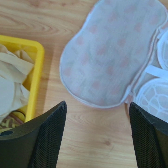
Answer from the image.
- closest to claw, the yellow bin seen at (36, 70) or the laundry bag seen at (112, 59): the yellow bin
